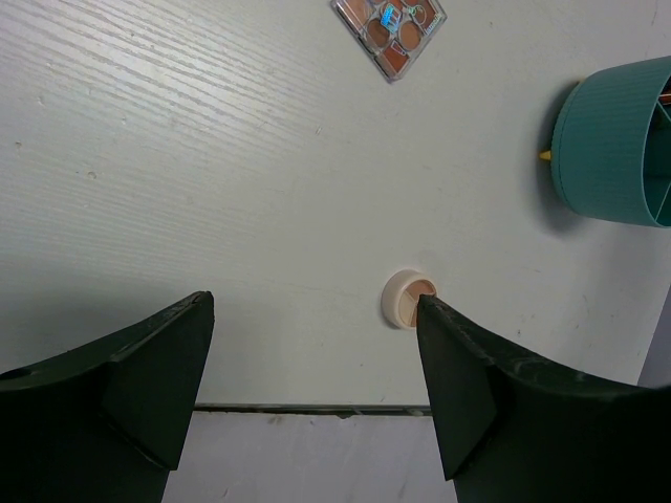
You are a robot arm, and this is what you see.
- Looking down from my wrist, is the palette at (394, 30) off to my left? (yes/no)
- No
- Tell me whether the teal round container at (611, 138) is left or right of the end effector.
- Confirmed: right.
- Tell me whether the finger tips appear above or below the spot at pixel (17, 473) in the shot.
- In the shot, the finger tips are above the spot at pixel (17, 473).
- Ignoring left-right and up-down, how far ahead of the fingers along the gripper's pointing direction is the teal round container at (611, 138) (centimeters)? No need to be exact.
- Estimated 21 centimeters.
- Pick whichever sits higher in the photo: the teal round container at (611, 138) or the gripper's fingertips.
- The teal round container at (611, 138) is higher in the photo.
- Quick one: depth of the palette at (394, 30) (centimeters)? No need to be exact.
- Its depth is about 29 centimeters.
